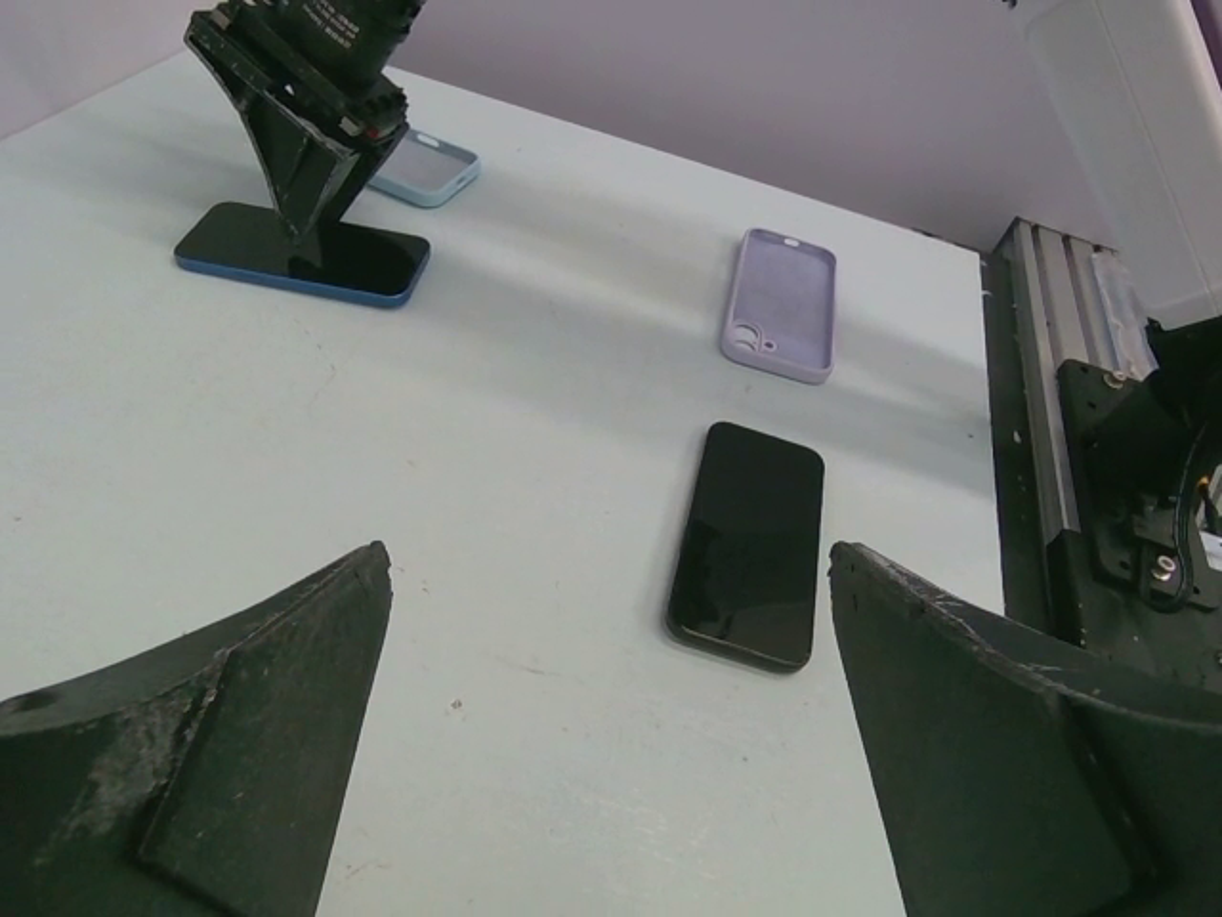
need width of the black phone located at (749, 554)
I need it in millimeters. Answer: I'd estimate 72 millimeters.
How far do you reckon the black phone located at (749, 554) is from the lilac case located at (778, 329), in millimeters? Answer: About 196 millimeters.
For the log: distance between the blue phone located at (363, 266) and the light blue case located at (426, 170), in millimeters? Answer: It comes to 138 millimeters.
